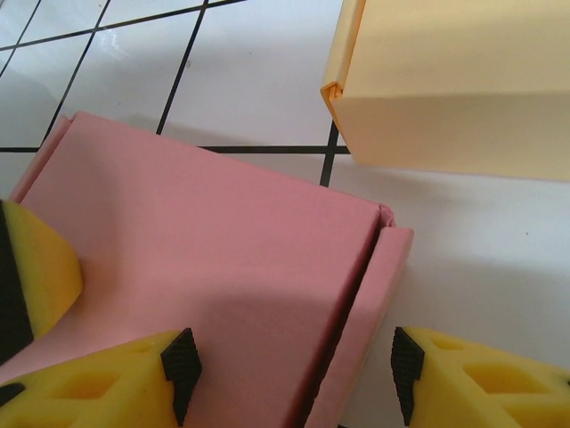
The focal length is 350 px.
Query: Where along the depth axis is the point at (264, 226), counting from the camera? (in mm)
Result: 103 millimeters.
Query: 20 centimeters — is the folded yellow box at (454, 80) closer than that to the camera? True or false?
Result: True.
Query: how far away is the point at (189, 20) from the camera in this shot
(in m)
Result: 0.216 meters.
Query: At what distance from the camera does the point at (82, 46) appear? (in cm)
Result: 25.6 centimeters.
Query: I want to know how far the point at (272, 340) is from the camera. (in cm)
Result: 9.0 centimeters.
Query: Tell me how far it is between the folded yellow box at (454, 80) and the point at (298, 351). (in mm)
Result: 80 millimeters.
